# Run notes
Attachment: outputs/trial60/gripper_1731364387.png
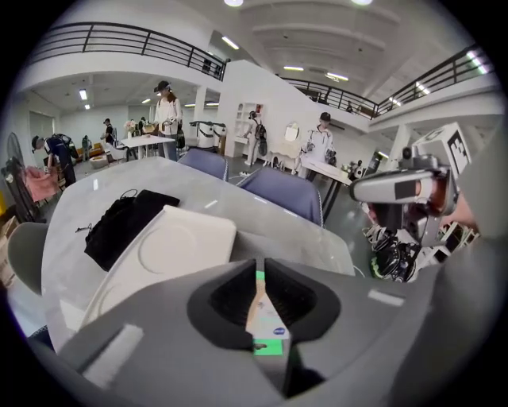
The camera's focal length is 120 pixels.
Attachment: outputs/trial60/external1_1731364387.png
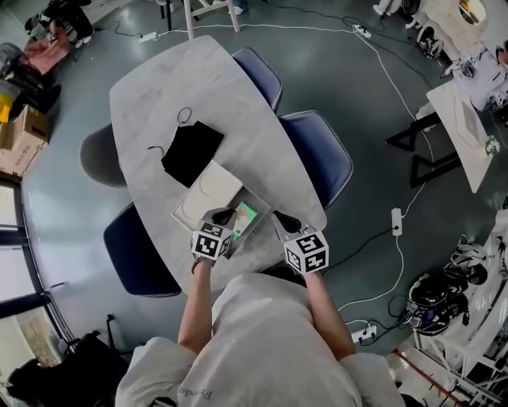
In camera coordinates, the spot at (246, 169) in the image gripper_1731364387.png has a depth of 2.95 metres.
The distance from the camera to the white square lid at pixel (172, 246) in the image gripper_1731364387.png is 0.14 metres.
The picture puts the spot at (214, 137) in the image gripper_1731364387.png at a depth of 3.37 metres.
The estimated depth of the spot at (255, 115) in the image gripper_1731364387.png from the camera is 3.04 metres.
